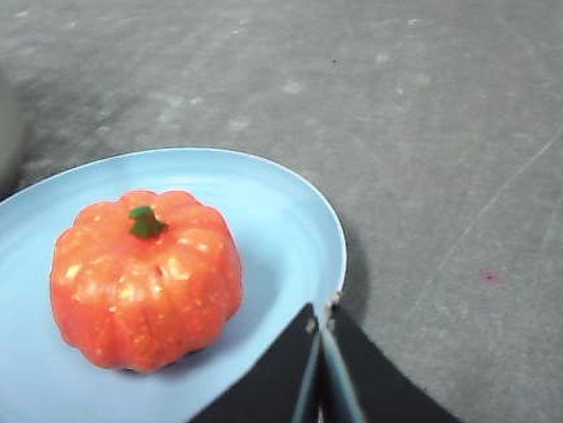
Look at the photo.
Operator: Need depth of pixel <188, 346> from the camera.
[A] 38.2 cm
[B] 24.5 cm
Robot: [B]
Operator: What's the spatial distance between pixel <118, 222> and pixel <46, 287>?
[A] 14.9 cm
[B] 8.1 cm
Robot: [B]
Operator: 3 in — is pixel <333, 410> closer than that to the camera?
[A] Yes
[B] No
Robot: [B]
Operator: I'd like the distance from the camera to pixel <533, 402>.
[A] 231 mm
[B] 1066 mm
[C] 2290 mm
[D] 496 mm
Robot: [A]
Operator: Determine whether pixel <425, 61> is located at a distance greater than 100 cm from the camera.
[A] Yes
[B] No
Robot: [B]
